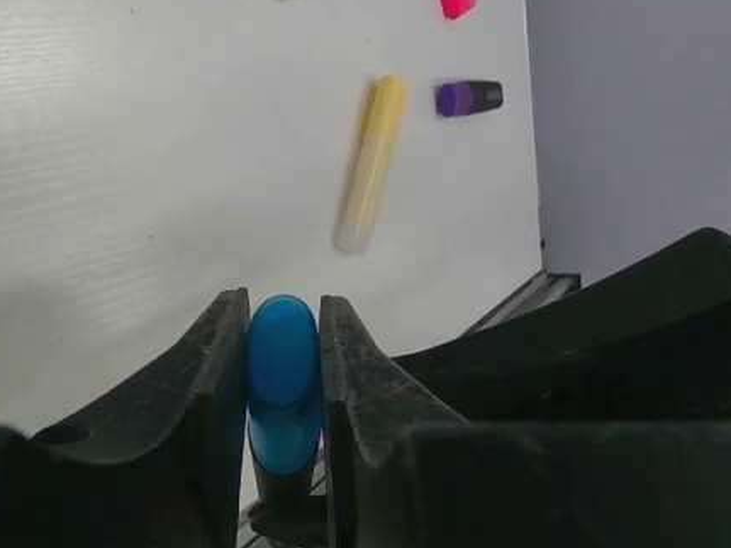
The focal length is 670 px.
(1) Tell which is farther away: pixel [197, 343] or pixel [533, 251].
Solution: Pixel [533, 251]
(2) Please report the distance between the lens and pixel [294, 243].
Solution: 14.8 inches
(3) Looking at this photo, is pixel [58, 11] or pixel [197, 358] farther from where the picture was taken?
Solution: Pixel [58, 11]
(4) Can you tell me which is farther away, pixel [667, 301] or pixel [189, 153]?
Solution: Pixel [189, 153]
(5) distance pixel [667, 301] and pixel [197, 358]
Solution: 4.5 inches
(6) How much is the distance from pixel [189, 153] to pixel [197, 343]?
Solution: 8.4 inches
